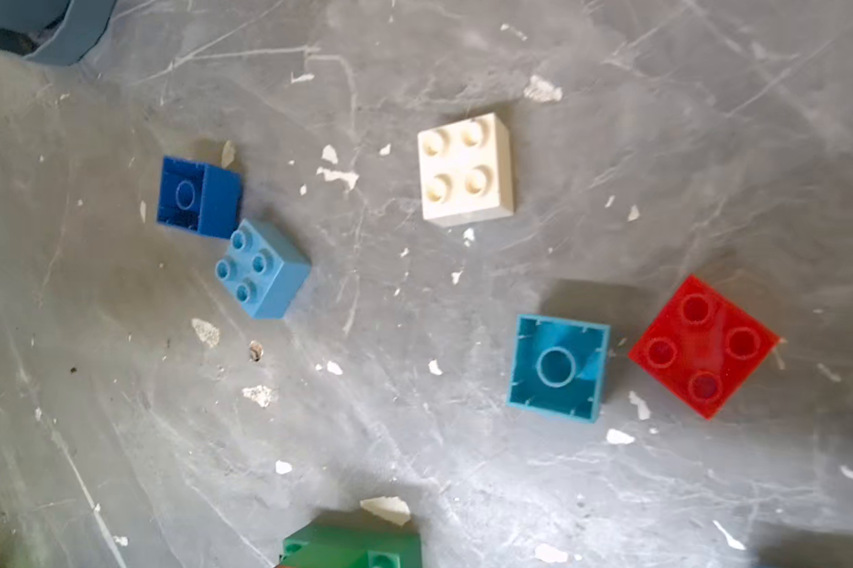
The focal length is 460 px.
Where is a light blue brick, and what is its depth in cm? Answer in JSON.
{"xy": [262, 270], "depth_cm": 21.1}
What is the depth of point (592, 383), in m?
0.161
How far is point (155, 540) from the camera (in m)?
0.281
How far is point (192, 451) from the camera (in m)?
0.265
